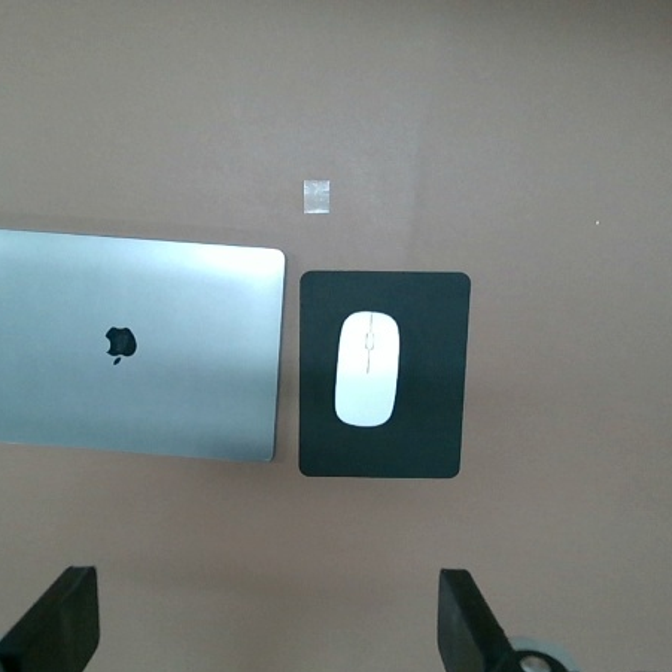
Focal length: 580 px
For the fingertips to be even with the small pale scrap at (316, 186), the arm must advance 396 mm.
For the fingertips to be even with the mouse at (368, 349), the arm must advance 408 mm.
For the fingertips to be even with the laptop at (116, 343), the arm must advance 405 mm.
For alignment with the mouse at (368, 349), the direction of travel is right.
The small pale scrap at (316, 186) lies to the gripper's right.
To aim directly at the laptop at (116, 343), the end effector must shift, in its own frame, up.
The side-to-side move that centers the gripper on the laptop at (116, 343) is 175 mm to the left.
